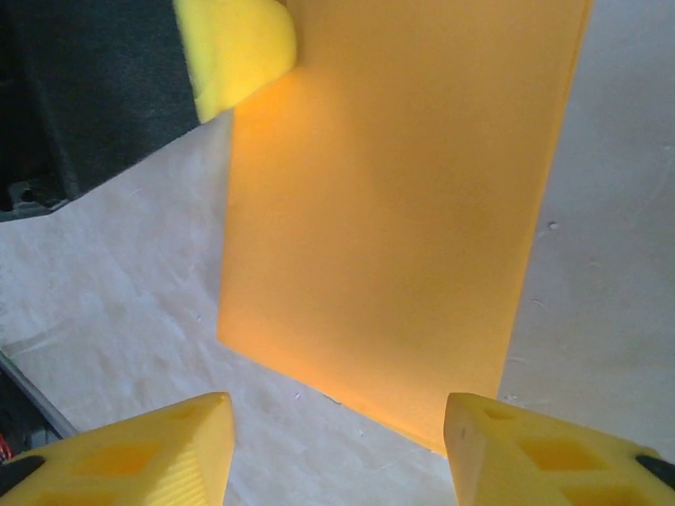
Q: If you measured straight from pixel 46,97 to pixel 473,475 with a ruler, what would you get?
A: About 4 inches, straight-line.
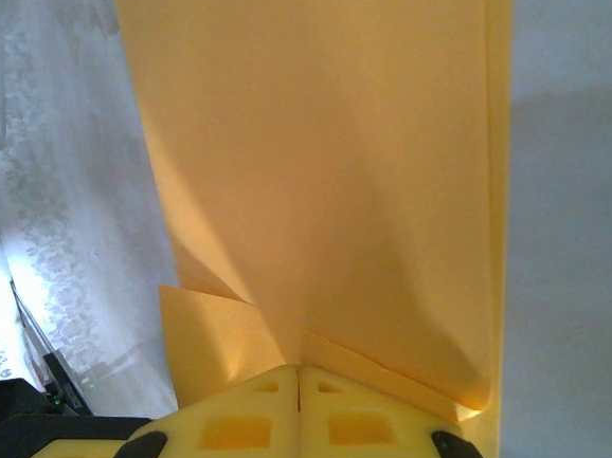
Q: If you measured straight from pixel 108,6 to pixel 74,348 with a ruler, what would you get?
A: About 12 inches, straight-line.
